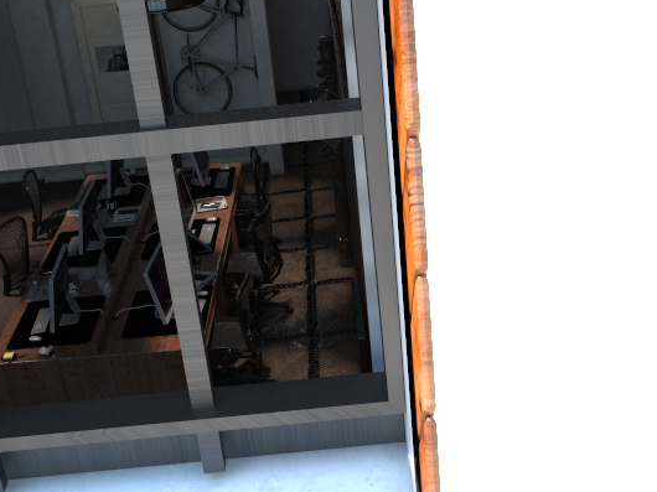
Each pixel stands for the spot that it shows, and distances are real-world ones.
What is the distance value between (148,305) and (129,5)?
22.5ft

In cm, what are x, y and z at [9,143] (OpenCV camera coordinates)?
(-75, -24, 261)

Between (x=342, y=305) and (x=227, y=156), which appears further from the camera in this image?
(x=227, y=156)

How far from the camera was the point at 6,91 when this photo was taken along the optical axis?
14153 millimetres

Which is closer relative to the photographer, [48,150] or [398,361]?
[48,150]

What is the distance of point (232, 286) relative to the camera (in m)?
11.2

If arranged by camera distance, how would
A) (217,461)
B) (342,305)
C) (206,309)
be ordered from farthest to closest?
(342,305) > (206,309) > (217,461)

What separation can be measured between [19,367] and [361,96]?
6.82 meters

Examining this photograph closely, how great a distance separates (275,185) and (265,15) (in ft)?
6.65

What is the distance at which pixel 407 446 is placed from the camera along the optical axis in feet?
10.1

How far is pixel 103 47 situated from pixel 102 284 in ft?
16.5

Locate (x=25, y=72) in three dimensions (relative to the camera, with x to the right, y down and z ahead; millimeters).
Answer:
(-3775, -2151, 13907)

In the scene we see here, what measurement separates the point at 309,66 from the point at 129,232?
6.92m

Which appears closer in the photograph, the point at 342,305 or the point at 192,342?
the point at 192,342

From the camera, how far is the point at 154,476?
310cm

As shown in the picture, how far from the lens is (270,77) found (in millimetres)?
13440

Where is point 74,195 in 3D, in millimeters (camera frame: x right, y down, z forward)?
(-3200, -635, 13983)

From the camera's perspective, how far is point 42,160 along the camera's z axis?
2612mm

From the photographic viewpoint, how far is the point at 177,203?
2.70 m

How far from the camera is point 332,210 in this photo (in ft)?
42.0

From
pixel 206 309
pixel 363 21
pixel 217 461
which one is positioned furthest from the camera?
pixel 206 309

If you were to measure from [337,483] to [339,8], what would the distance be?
17.9 feet

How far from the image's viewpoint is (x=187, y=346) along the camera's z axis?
2865mm
